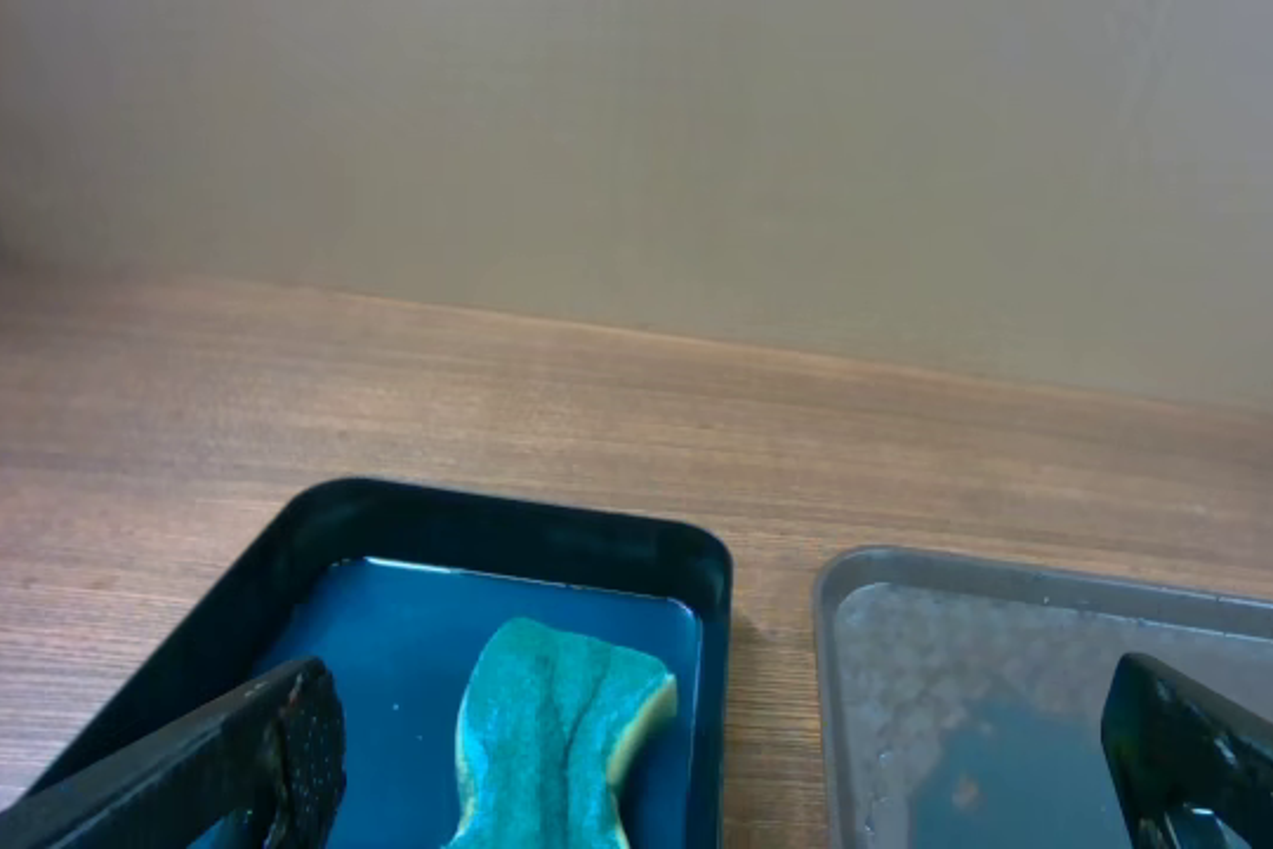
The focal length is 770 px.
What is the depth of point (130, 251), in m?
0.57
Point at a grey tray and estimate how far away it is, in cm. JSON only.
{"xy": [972, 647], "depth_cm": 35.7}
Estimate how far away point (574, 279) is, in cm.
58.6
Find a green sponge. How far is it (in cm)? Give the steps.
Pixel: (569, 699)
Edges: (458, 725), (626, 772)
Size in pixels = √((626 - 458)² + (772 - 725)²) = 174 px
Physical size ≈ 5.7 cm
Depth = focal length × physical size / size in pixels = 770 × 5.7 / 174 = 25.2 cm
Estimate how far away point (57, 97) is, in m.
0.51
